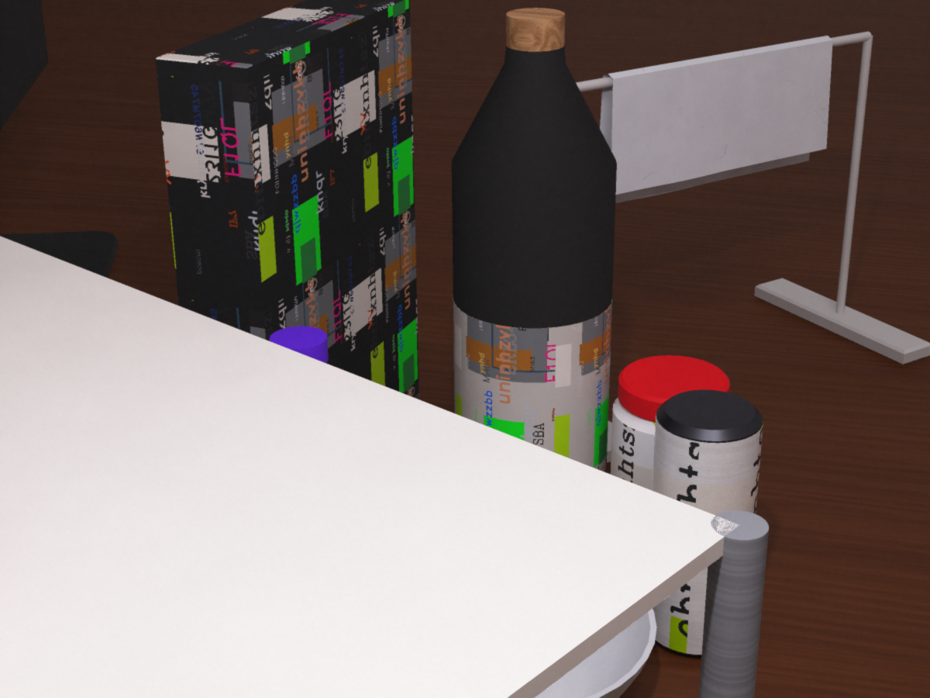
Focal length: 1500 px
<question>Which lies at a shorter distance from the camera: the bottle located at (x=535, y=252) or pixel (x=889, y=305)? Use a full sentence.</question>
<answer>Out of the bottle located at (x=535, y=252) and pixel (x=889, y=305), closest to the camera is the bottle located at (x=535, y=252).</answer>
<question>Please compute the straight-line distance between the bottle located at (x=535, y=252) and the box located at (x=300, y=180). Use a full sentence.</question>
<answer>From the bottle located at (x=535, y=252) to the box located at (x=300, y=180) it is 160 mm.</answer>
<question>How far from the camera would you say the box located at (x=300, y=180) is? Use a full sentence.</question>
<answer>Seen from the camera, the box located at (x=300, y=180) lies at a depth of 852 mm.</answer>
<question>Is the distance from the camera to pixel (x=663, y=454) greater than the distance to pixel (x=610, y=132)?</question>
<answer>No</answer>
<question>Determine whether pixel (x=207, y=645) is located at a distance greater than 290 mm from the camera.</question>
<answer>Yes</answer>
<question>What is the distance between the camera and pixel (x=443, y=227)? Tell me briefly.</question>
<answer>The depth at pixel (x=443, y=227) is 1392 mm.</answer>
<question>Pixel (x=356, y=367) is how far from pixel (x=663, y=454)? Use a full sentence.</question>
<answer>The real-world distance between pixel (x=663, y=454) and pixel (x=356, y=367) is approximately 276 mm.</answer>
